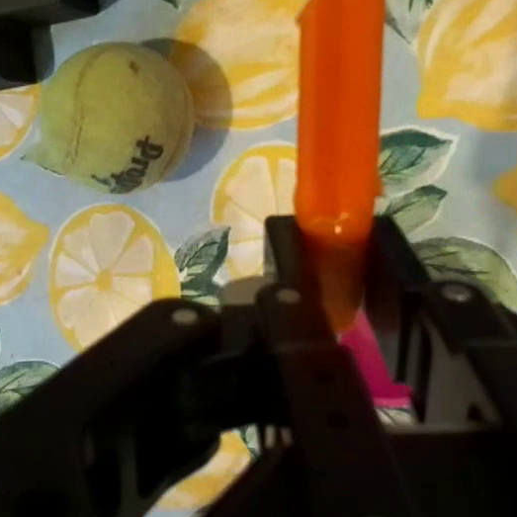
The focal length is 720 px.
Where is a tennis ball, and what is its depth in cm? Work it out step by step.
Position in the image: (118, 109)
Edges: (42, 93), (190, 139)
Span in the image = sqrt((190 - 42)^2 + (139 - 93)^2) = 155 px
Physical span: about 6.4 cm
Depth = focal length * physical span / span in the image = 720 * 6.4 / 155 = 29.7 cm
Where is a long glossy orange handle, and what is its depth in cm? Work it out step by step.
Position in the image: (342, 17)
Edges: (299, 85), (379, 87)
Span in the image = sqrt((379 - 299)^2 + (87 - 85)^2) = 80 px
Physical span: about 1.6 cm
Depth = focal length * physical span / span in the image = 720 * 1.6 / 80 = 14.4 cm
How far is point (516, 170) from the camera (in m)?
0.302
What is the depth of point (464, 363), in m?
0.105
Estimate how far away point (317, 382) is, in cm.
9.6
